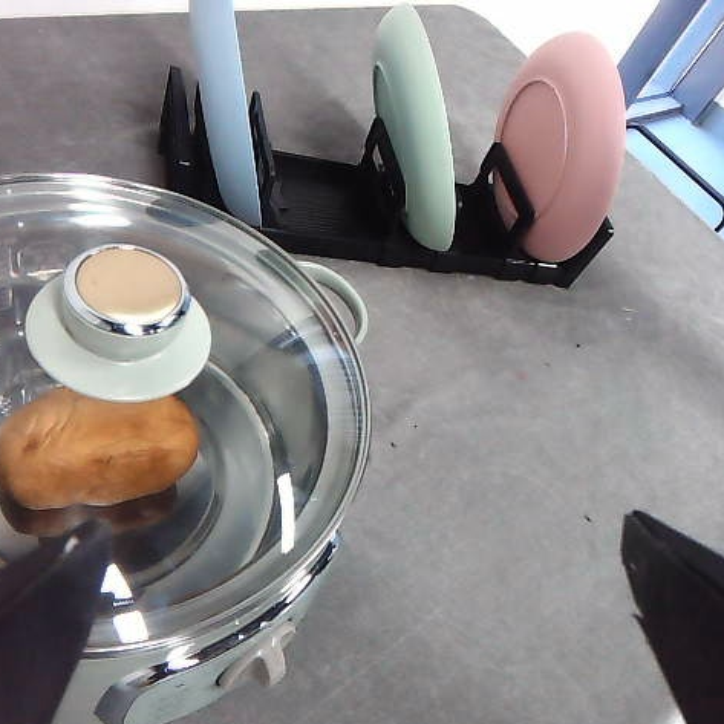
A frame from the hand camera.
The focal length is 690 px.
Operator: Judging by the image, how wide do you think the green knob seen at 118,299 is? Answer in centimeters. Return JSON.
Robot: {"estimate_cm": 6.1}
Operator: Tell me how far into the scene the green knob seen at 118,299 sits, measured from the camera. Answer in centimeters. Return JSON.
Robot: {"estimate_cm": 26.3}
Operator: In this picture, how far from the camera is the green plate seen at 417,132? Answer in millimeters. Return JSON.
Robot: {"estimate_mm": 510}
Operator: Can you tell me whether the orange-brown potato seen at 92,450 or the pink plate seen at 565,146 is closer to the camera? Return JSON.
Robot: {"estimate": "orange-brown potato"}
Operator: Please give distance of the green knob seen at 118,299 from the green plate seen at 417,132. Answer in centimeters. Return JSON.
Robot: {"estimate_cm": 31.3}
